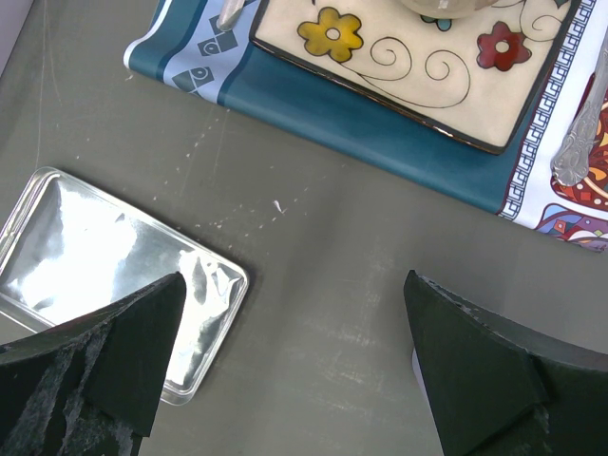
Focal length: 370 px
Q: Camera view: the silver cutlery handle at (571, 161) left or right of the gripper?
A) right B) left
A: A
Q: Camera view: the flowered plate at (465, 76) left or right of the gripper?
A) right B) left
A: A
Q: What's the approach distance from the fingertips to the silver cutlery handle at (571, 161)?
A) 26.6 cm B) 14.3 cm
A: B
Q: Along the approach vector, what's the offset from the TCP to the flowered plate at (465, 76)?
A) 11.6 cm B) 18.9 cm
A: B
